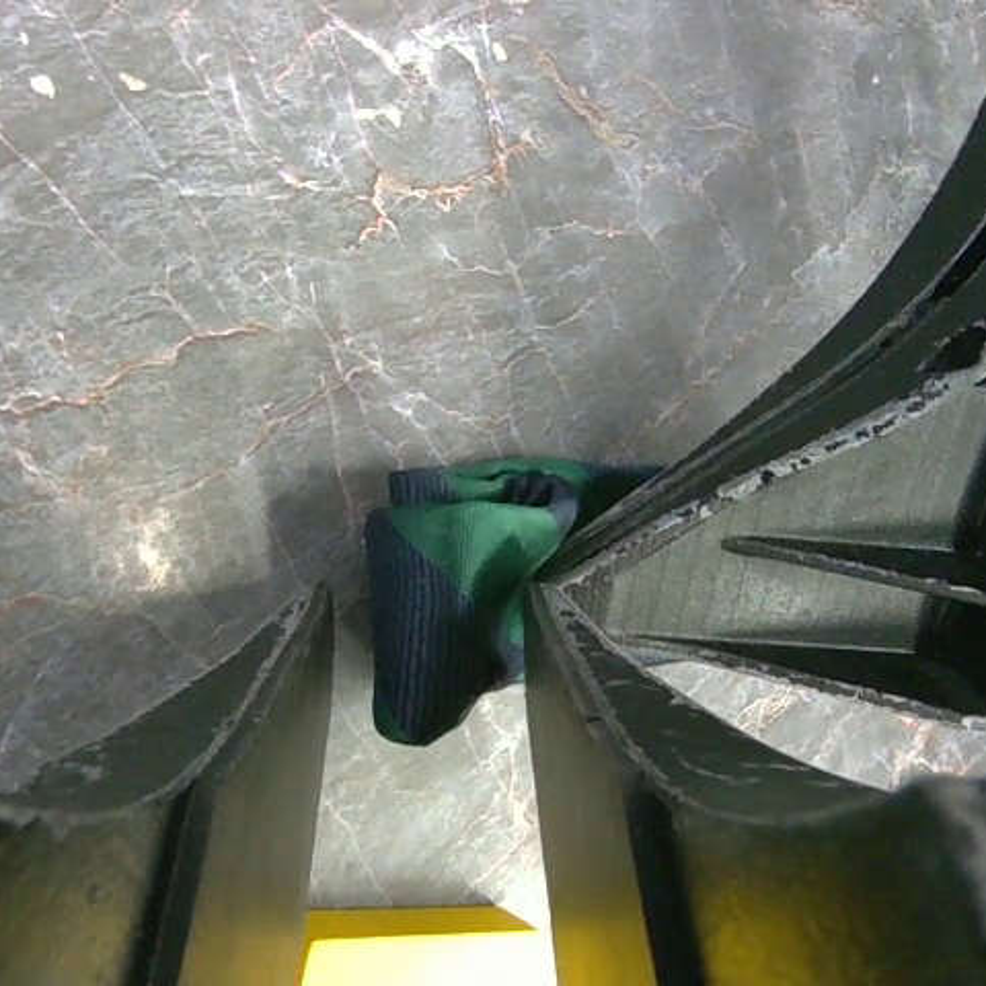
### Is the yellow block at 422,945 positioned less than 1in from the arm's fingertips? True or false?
false

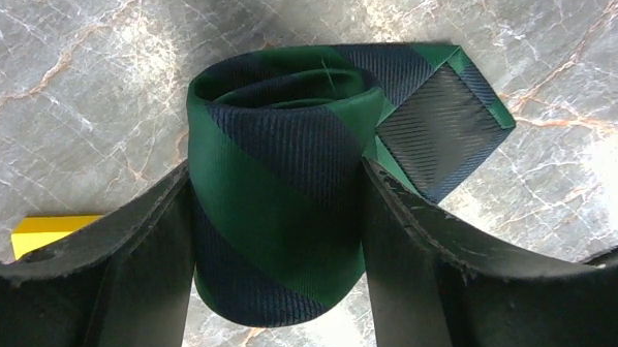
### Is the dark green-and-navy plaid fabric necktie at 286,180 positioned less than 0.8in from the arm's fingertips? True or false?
false

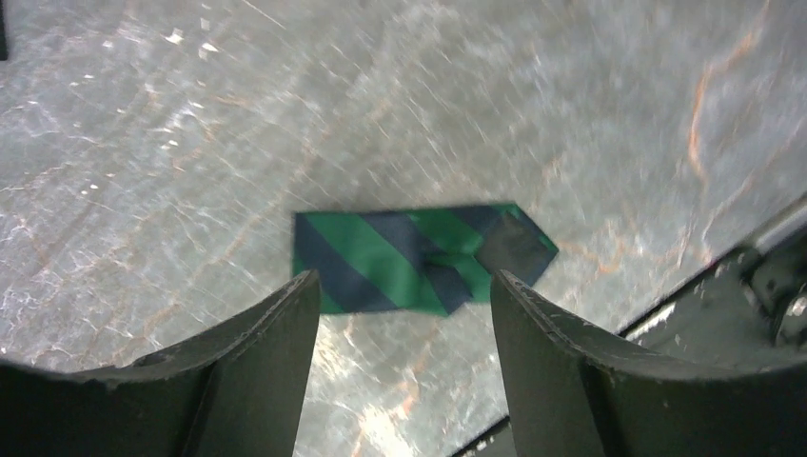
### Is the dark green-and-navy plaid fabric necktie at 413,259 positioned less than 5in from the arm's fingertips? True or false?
true

